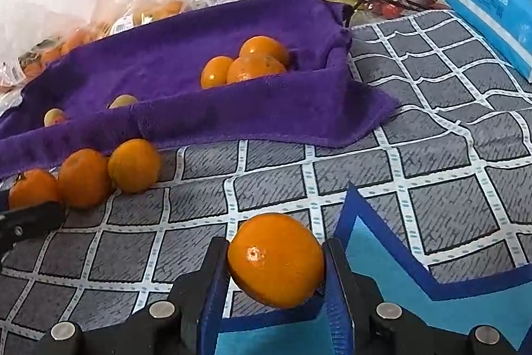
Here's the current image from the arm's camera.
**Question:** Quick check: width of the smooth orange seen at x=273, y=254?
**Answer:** About 1.3 inches, judging by the image.

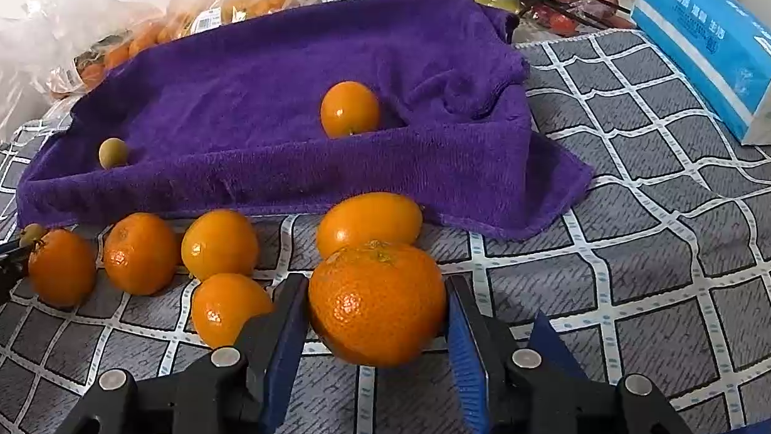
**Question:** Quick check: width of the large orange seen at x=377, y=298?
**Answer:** About 1.5 inches, judging by the image.

